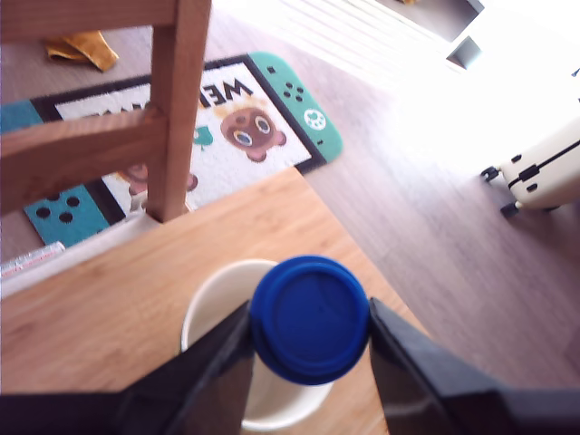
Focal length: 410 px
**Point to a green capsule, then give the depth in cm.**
I'd need a view that shows the green capsule, and this one doesn't.

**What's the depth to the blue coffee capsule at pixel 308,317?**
About 11.4 cm

